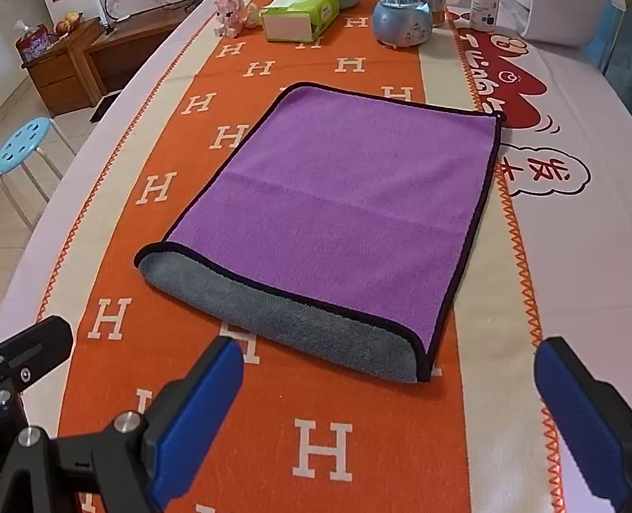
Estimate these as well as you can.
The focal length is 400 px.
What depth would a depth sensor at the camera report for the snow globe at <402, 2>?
roughly 51.7 cm
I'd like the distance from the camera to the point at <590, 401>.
roughly 6.8 cm
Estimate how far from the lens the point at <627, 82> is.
roughly 56.4 cm
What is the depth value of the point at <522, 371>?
roughly 27.7 cm
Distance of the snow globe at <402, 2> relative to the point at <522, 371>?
roughly 55.7 cm
